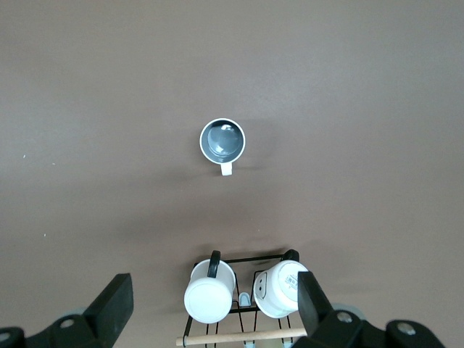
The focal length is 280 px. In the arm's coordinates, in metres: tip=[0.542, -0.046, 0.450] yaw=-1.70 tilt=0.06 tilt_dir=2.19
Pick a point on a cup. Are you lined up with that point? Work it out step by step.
Cup: pixel (221, 137)
Where the gripper would land: (235, 170)
Offset right in the image ≈ -0.029 m
Offset up in the image ≈ 0.072 m
Image right, in the arm's axes = (cos(yaw), sin(yaw)) = (cos(-1.70), sin(-1.70)) = (-0.129, -0.992)
Image up, in the arm's axes = (-sin(yaw), cos(yaw)) = (0.992, -0.129)
Move = offset right * image right + offset up * image up = -0.029 * (-0.129, -0.992) + 0.072 * (0.992, -0.129) = (0.075, 0.019) m
New position = tip + move = (0.542, -0.046) + (0.075, 0.019) = (0.617, -0.027) m
Distance to move = sqrt(0.075^2 + 0.019^2) = 0.077 m
Lined up (within 0.02 m)? 0.077 >= 0.02, so no
